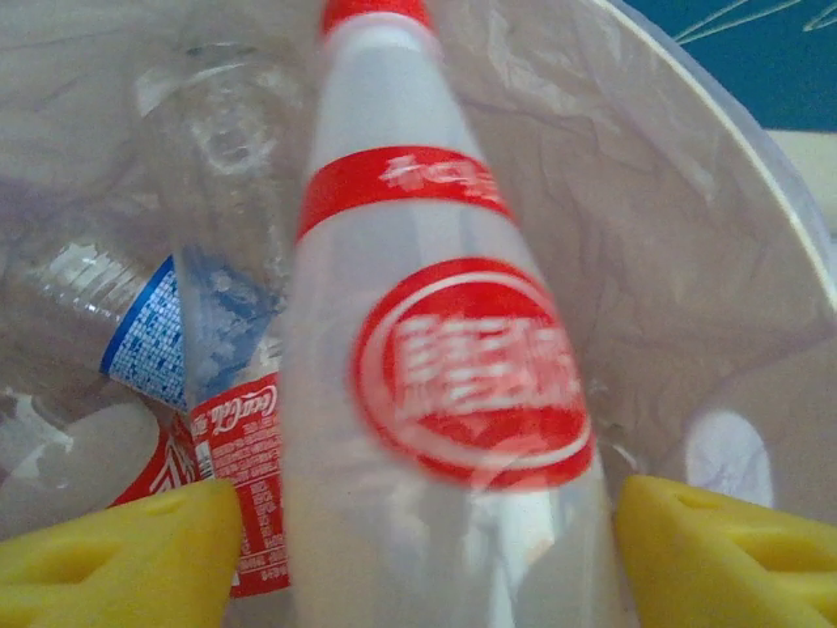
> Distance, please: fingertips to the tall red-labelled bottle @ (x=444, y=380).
3.3 centimeters
